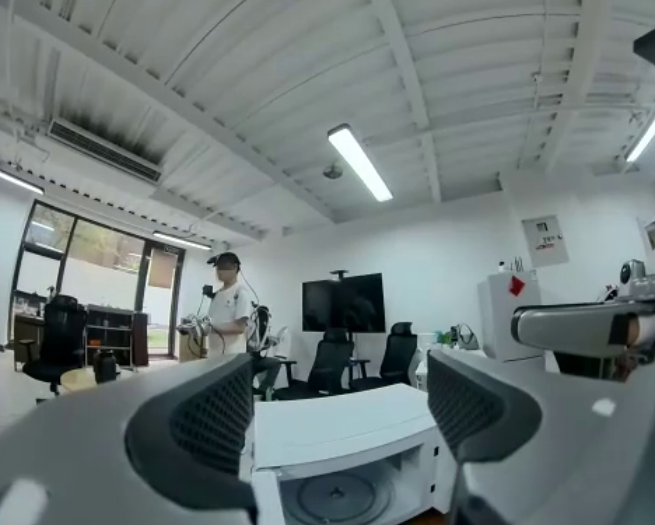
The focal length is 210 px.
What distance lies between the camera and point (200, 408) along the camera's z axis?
5.2 cm

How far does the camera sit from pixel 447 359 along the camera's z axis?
0.07 m

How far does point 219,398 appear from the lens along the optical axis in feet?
0.20

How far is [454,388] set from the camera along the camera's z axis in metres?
0.06

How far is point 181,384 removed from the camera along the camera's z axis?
53 millimetres

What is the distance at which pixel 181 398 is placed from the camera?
47 millimetres

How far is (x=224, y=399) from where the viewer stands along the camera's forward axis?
0.06 meters

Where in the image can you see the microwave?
[342, 427]
